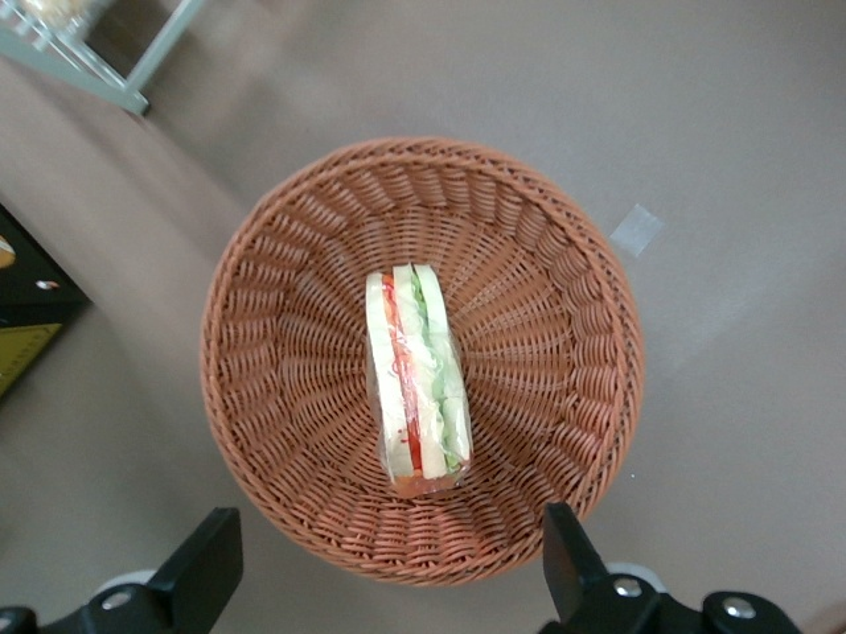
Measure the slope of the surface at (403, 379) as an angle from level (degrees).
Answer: 39
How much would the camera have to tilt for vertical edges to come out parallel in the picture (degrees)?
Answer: 81
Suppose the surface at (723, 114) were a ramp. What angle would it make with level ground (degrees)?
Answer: 0
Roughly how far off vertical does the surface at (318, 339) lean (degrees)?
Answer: 84
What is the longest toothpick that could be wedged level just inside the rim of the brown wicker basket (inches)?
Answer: 10.8
